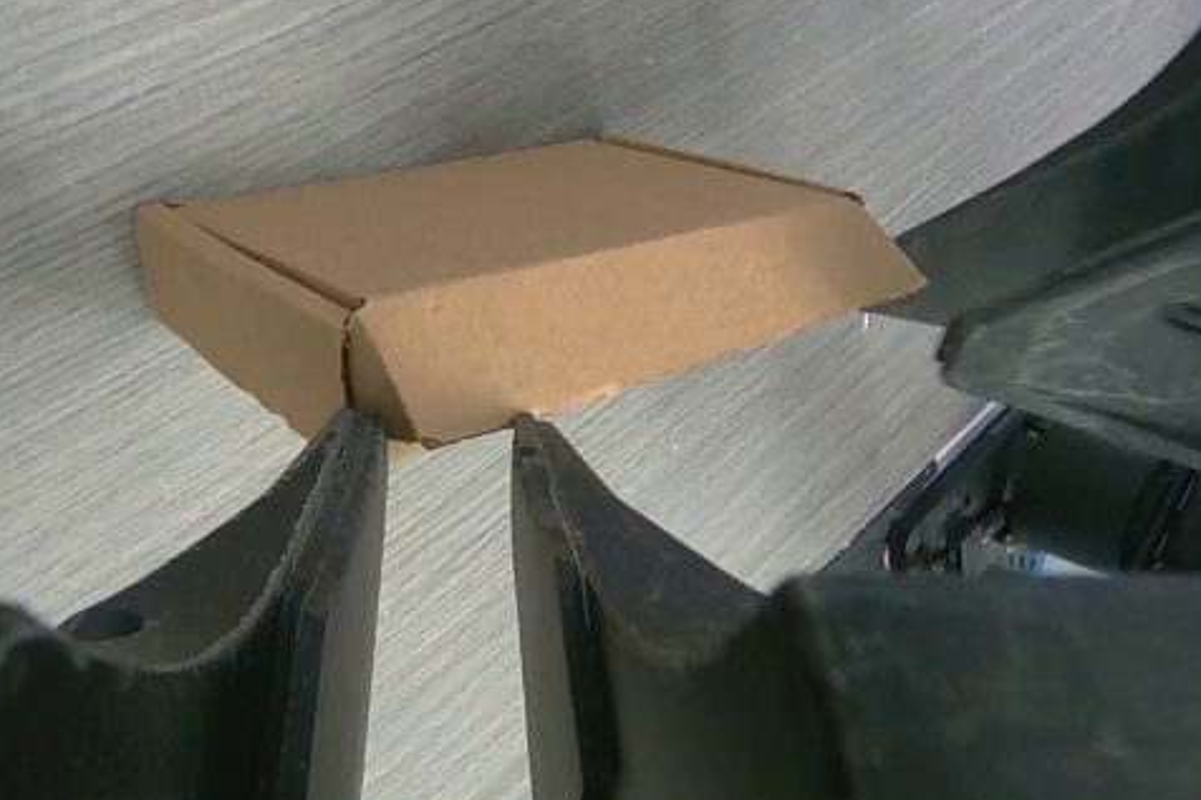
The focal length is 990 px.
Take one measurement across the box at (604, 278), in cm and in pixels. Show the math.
Actual span ≈ 14.4 cm
Edges: (190, 340), (886, 237)
Span in pixels = √((886 - 190)² + (340 - 237)²) = 704 px
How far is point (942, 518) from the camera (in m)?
0.446
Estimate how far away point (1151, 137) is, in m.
0.214
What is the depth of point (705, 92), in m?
0.302
